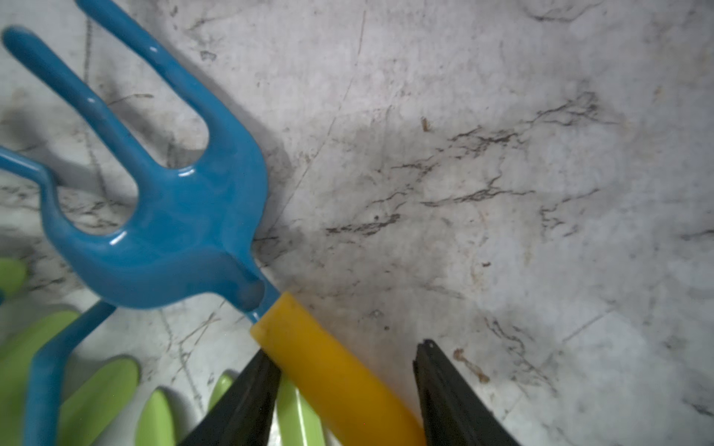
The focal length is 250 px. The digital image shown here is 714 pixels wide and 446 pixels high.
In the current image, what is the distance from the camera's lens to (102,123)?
0.302 ft

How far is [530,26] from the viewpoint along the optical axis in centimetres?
10.4

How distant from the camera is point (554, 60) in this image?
0.341 feet

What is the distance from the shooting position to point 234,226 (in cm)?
9.0

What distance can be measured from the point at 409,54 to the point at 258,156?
0.236 feet

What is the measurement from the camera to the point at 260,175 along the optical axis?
0.299 ft

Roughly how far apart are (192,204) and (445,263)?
0.099 metres

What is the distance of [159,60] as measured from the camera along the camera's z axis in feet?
0.303

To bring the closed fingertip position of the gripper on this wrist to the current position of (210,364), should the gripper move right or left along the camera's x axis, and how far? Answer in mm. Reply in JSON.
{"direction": "left", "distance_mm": 54}

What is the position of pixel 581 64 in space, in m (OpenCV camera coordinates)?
(0.098, -0.059, 0.104)

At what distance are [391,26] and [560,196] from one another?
95 millimetres

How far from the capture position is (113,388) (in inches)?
3.50

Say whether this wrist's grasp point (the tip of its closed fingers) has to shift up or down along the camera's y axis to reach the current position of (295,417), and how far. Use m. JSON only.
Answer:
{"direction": "down", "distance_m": 0.017}

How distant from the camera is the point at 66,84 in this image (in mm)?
91

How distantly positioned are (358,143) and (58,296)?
5.09 inches

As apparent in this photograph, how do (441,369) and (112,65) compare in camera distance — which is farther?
(112,65)

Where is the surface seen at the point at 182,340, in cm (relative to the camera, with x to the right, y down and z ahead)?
(-6.5, 4.5, 9.8)

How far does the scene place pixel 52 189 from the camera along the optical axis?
0.303ft

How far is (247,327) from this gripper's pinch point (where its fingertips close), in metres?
0.042

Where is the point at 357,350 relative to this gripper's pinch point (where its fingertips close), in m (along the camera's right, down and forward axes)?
(0.003, -0.001, 0.005)

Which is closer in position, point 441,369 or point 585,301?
point 441,369

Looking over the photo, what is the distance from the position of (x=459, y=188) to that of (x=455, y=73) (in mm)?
44

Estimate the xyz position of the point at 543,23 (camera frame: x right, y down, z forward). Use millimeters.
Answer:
(82, -75, 104)

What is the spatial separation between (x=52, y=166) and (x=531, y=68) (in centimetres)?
19.5
